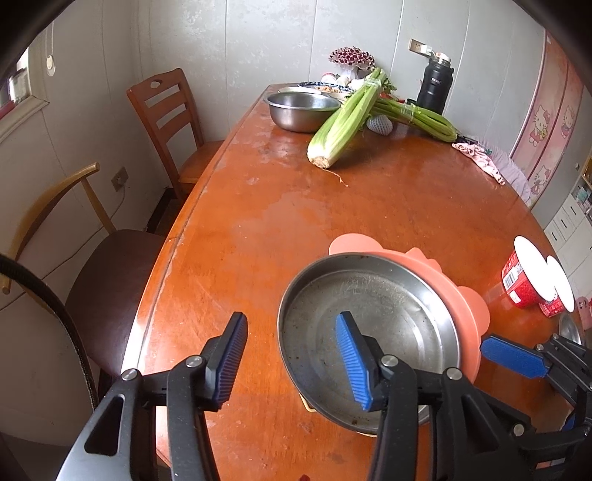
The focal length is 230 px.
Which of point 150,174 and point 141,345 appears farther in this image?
point 150,174

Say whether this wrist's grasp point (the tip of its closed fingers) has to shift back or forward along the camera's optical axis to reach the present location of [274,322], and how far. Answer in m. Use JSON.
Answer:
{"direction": "forward", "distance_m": 0.054}

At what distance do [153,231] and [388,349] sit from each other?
4.266 feet

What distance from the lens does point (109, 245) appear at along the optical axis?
1.865 ft

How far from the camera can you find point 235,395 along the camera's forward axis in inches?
5.75

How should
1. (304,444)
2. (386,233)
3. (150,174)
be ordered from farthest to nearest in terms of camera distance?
(150,174), (386,233), (304,444)

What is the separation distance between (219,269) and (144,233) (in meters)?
0.578

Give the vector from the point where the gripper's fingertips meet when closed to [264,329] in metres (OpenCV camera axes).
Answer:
(-0.024, 0.024, 0.050)

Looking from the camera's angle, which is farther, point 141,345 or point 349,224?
point 349,224

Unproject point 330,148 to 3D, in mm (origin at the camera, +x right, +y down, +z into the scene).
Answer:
(54, -162, 302)

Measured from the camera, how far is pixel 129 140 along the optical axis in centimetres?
77.8

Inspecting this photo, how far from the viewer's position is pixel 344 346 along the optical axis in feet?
0.323

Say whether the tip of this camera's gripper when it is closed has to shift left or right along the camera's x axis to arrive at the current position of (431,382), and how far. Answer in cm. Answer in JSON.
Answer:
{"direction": "right", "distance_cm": 5.2}

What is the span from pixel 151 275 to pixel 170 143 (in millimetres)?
1163

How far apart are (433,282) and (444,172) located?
0.369 m

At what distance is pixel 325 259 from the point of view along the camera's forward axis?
16.7 cm

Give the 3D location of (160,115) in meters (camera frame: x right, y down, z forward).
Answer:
(-0.541, -0.583, 0.671)

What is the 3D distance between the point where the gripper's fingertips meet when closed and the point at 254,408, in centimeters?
8.3

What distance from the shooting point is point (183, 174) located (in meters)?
0.869

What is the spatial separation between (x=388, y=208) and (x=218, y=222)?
21.9 cm

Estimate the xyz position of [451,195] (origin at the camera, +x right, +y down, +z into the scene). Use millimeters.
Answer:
(290, -117, 332)

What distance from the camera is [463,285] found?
0.216 m

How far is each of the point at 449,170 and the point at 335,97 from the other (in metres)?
0.340

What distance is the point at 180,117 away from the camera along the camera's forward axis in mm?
812

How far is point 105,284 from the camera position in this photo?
0.481m

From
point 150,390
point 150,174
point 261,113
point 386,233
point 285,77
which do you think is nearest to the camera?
point 150,390
